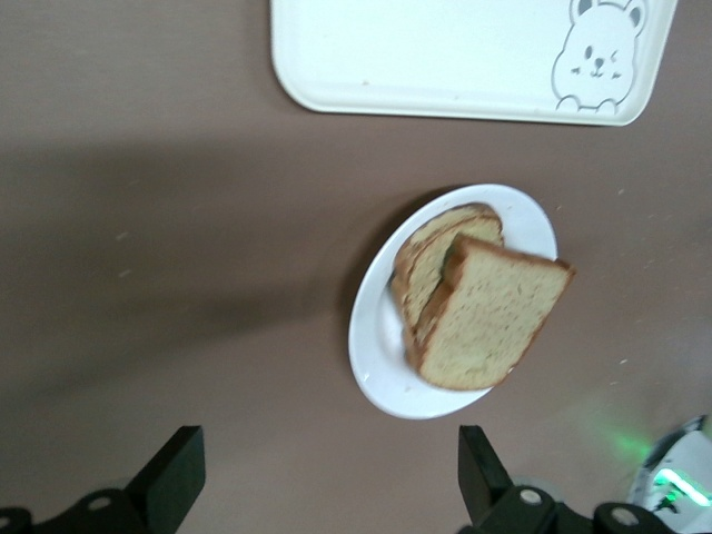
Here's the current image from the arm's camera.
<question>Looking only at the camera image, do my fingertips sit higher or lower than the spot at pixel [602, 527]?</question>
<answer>higher</answer>
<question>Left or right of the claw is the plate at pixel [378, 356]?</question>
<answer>right</answer>
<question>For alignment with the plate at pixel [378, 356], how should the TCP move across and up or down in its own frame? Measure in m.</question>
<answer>0.026 meters to the right, then 0.028 meters down</answer>
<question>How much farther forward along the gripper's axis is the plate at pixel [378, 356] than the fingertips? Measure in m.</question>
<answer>0.204 meters</answer>
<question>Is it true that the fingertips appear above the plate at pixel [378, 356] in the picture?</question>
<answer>no</answer>
